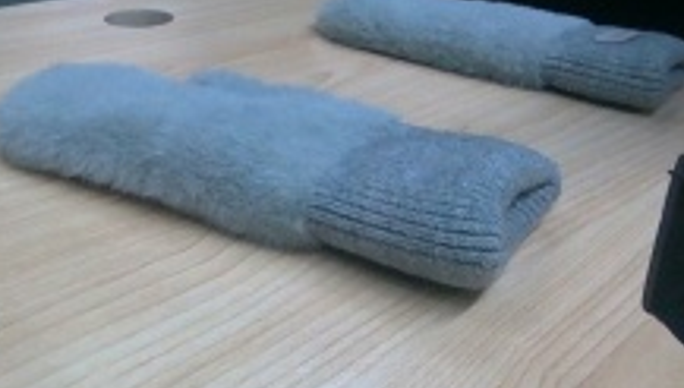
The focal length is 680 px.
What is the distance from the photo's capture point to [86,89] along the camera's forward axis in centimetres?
27.2

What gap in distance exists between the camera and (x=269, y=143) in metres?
0.242

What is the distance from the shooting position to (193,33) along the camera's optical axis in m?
0.451

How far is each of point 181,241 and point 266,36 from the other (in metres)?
0.254

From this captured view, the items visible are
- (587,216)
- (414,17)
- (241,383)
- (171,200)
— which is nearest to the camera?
(241,383)

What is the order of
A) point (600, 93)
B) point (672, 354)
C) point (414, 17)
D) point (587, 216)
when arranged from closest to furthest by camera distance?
point (672, 354)
point (587, 216)
point (600, 93)
point (414, 17)

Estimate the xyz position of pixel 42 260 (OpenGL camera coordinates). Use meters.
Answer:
(-0.099, -0.022, -0.216)

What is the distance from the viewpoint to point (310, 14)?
0.512 metres

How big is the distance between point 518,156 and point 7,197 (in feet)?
0.611

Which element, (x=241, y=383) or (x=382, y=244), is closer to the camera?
(x=241, y=383)

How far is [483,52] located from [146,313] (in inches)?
10.58

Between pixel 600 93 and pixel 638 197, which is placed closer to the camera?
pixel 638 197

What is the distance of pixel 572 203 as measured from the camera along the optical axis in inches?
11.17

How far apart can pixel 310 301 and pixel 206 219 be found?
5.6 cm

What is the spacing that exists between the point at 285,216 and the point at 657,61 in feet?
0.771

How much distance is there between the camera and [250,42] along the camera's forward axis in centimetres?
44.0

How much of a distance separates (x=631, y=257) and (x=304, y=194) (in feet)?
0.384

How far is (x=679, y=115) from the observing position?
1.249ft

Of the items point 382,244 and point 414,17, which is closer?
point 382,244

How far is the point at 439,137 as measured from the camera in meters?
0.247

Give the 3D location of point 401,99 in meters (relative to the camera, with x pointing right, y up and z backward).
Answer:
(0.031, 0.051, -0.372)

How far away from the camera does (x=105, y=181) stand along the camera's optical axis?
0.253 meters

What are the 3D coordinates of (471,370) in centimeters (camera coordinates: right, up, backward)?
(3.4, -4.7, -19.5)
